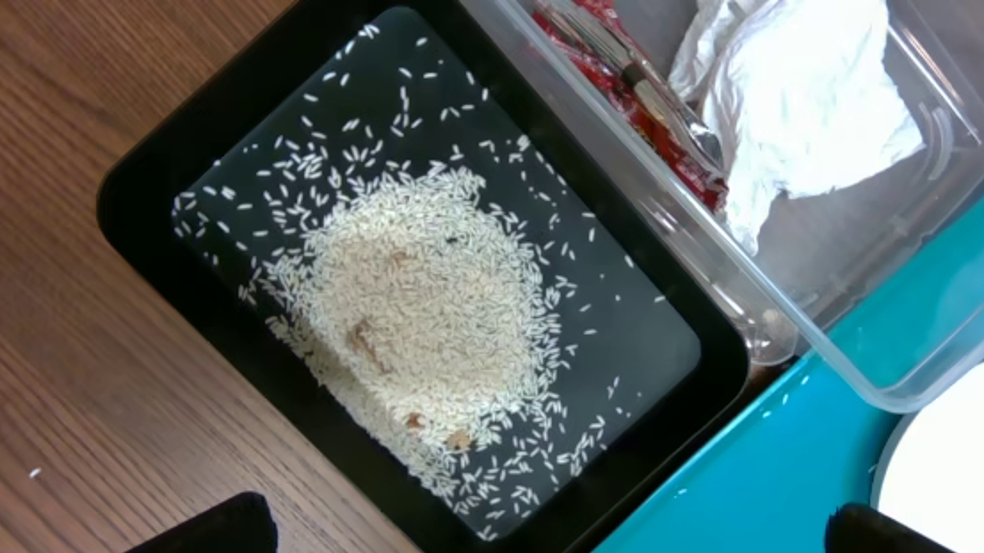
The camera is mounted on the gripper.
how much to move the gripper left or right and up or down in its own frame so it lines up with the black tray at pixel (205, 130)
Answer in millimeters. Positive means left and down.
164, -34
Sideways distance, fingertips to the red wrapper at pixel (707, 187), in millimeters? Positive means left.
-73
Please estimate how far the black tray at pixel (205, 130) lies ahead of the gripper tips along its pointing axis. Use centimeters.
21.2
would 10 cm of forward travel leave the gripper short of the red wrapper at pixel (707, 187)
yes
